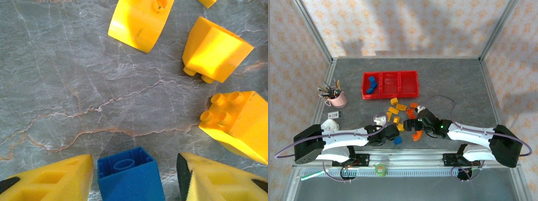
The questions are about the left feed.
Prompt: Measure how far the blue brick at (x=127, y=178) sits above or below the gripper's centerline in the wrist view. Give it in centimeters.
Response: down: 0.4

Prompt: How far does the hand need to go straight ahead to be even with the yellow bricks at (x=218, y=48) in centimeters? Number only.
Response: 3.8

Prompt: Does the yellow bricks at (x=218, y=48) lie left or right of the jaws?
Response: right

